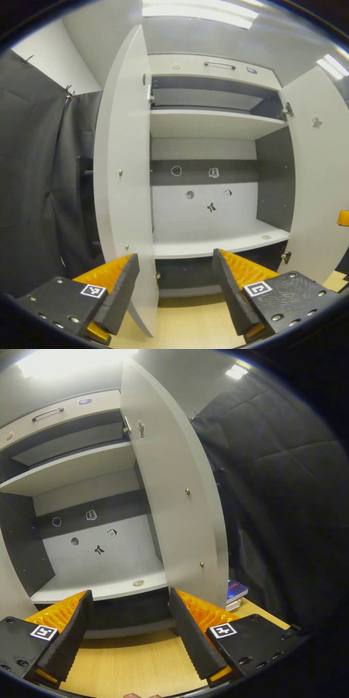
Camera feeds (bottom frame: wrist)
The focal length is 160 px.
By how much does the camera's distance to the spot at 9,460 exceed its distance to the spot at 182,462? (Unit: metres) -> Looks like 0.105 m.
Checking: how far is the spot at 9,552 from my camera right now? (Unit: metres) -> Looks like 0.258 m.
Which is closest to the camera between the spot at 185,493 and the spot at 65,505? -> The spot at 185,493 is nearer the lens.
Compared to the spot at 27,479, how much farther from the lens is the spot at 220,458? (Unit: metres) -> The gap is 0.666 m.
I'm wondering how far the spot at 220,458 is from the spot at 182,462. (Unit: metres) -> About 0.935 m apart.
